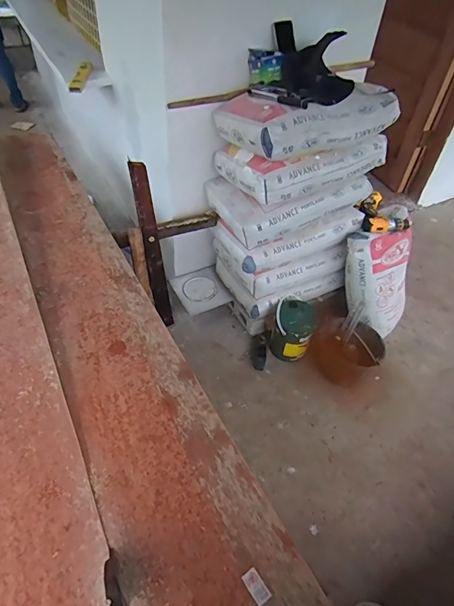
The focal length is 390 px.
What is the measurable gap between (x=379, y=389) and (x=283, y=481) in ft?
1.810

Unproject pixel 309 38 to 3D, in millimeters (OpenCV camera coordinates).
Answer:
(319, -1027, 1515)

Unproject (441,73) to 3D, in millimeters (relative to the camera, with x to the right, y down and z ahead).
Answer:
(1131, -1205, 2053)

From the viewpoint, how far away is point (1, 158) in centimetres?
179.8

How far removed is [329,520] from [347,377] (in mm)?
546

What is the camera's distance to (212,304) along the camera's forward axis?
1830 millimetres

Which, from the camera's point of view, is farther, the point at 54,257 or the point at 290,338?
the point at 290,338

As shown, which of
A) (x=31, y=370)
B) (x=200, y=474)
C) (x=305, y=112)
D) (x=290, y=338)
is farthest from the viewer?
(x=290, y=338)

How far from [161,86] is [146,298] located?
2.361 ft

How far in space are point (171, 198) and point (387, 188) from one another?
1.690m

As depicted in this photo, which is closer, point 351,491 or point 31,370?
point 31,370

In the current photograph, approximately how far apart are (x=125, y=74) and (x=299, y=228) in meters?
0.977

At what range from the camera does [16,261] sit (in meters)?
1.229

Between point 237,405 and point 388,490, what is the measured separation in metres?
0.596

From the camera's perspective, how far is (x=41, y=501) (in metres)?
0.763

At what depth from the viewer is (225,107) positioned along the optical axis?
52.63 inches

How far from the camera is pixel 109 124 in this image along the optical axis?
80.85 inches

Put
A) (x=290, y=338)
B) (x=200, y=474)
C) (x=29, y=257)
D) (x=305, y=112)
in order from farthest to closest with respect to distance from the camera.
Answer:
(x=290, y=338) → (x=29, y=257) → (x=305, y=112) → (x=200, y=474)

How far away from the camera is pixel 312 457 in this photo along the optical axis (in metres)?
1.405

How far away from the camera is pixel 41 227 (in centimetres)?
145.9

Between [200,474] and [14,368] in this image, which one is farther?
[14,368]

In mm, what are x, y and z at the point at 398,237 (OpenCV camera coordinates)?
(695, -267, 1584)

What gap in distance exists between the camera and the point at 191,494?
2.583 ft
